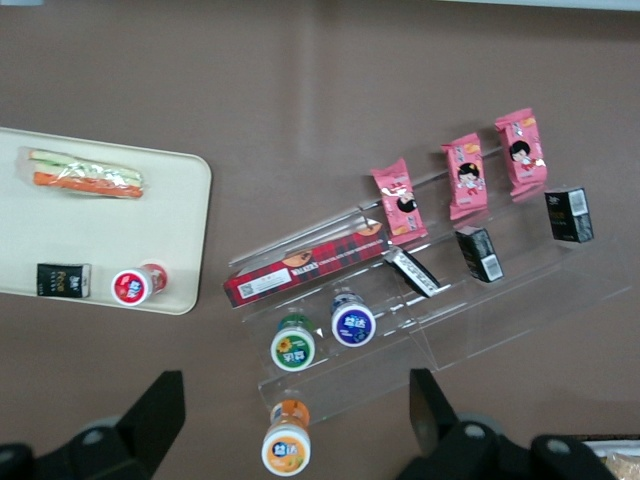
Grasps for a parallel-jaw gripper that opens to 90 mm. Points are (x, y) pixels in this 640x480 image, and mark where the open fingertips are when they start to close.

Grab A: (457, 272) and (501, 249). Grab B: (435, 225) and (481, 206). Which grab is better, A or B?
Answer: A

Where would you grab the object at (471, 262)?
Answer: [[457, 265], [499, 251]]

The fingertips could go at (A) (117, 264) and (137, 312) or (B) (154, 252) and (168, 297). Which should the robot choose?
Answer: A

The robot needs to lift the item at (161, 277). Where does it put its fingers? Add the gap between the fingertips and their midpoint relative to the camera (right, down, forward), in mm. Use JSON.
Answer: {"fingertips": [[130, 262], [150, 305]], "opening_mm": 73, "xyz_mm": [-285, 67, 593]}

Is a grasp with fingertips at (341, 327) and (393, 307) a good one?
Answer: No

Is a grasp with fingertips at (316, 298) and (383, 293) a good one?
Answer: No

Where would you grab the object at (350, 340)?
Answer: [[324, 328], [377, 309]]

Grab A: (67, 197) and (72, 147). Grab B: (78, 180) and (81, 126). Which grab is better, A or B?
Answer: A

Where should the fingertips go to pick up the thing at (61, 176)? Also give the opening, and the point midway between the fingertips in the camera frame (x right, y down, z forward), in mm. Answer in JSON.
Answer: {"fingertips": [[62, 198], [75, 148]], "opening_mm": 77, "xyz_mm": [-378, -100, 566]}

